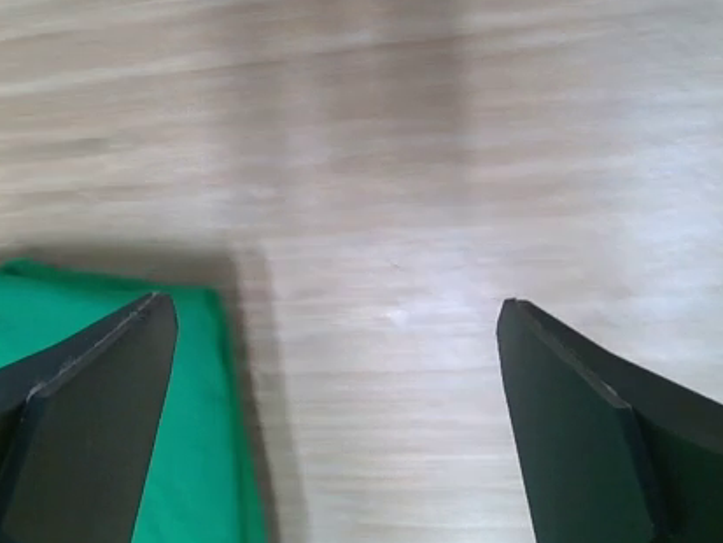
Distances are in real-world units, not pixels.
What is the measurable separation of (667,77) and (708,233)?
0.05 m

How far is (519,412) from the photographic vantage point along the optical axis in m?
0.13

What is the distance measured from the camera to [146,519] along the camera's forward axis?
26.2 cm

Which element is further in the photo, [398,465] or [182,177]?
[398,465]

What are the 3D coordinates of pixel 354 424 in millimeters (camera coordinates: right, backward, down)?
(-3, -249, 54)

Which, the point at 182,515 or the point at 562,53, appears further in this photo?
the point at 182,515

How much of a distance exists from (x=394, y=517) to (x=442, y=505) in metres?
0.02

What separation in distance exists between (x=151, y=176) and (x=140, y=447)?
0.12m

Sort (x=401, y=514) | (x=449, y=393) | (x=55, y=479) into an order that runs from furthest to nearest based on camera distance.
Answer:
(x=401, y=514) > (x=449, y=393) > (x=55, y=479)

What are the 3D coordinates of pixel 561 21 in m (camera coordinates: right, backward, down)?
(0.055, -0.186, -0.069)

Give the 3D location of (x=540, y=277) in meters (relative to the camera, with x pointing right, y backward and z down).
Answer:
(0.056, -0.217, 0.002)

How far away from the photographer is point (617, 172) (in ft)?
0.66

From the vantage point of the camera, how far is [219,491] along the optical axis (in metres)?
0.25

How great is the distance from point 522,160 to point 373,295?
65 millimetres

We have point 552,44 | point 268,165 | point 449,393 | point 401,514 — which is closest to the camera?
point 552,44

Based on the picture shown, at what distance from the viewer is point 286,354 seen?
9.51 inches

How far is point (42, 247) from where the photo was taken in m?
0.24

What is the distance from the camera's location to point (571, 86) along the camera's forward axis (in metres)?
0.19

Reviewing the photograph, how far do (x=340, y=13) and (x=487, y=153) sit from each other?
0.06 m

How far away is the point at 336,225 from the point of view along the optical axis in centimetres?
21.9

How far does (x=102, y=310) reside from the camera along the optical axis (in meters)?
0.23

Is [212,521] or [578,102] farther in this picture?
[212,521]

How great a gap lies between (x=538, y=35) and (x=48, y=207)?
169mm
